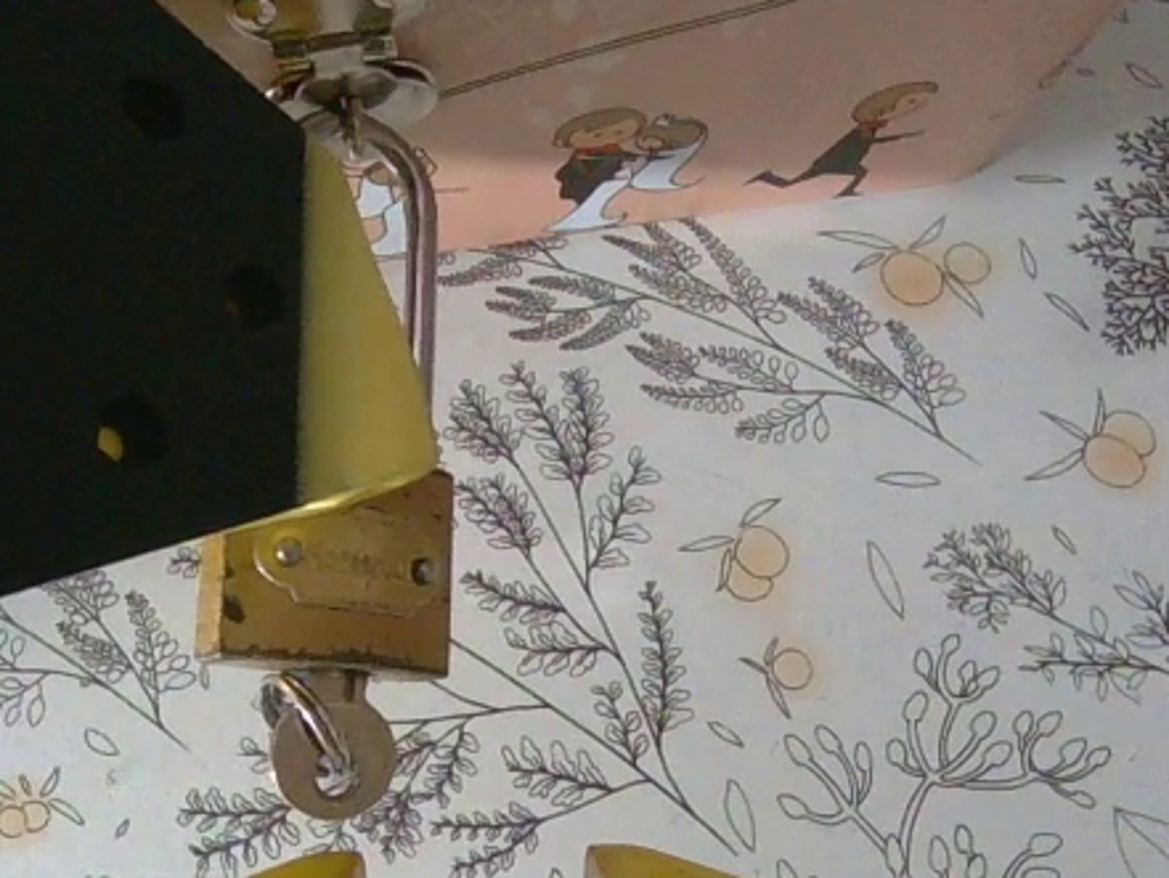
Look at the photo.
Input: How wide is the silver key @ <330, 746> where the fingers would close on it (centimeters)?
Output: Approx. 1.3 cm
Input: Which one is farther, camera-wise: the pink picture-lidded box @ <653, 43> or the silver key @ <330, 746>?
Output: The pink picture-lidded box
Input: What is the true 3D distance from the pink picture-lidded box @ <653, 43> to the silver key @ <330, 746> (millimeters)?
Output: Approx. 102 mm
